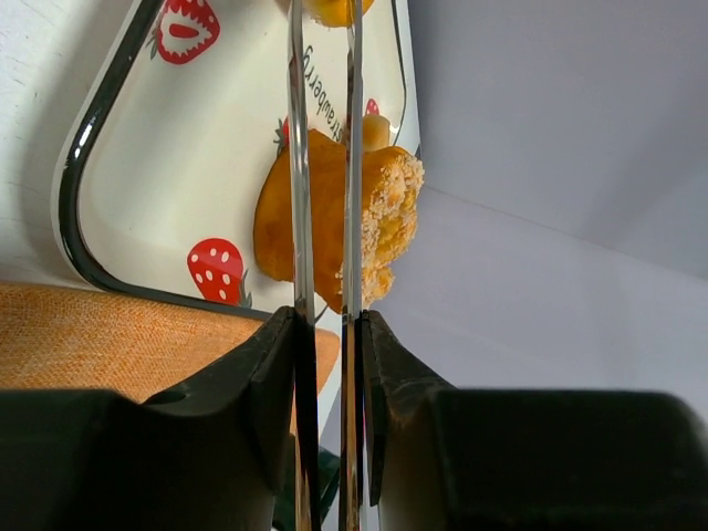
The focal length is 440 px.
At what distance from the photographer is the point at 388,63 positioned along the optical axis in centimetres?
40.6

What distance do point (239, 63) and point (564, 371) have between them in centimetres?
79.3

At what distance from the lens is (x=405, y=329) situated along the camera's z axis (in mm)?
862

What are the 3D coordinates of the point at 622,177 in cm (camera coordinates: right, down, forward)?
(38.6, -12.9, 60.0)

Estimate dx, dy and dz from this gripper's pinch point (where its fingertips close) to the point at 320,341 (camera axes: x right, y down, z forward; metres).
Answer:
(-0.021, 0.058, 0.303)

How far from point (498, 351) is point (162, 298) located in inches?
29.17

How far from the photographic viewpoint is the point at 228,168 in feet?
0.763

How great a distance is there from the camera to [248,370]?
92 millimetres

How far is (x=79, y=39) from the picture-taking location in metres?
0.134

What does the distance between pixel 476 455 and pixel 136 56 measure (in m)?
0.158

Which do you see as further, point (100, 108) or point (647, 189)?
point (647, 189)

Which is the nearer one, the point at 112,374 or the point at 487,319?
the point at 112,374

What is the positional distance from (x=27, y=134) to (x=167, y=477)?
0.416ft

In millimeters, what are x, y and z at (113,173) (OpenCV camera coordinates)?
(-86, -36, 160)

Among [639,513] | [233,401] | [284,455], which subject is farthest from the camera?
[284,455]

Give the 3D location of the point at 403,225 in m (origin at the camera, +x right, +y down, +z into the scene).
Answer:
(0.043, -0.033, 0.326)

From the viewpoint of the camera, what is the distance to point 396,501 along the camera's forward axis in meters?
0.065

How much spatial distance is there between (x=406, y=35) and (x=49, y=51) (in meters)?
0.388

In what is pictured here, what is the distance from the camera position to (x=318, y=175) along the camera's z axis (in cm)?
27.5

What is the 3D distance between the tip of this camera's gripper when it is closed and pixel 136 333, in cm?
10.0

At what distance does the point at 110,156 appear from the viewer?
0.514ft

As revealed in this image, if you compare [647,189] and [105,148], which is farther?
[647,189]

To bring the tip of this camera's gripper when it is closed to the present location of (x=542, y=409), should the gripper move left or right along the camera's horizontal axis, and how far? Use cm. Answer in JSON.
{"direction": "right", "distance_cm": 2.0}

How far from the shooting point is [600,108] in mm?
492

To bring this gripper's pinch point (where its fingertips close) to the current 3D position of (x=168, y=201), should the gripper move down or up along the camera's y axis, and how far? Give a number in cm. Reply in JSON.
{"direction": "up", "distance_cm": 4.7}

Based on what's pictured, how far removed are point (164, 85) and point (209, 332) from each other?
137mm

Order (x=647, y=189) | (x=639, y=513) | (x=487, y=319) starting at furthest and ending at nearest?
(x=487, y=319)
(x=647, y=189)
(x=639, y=513)
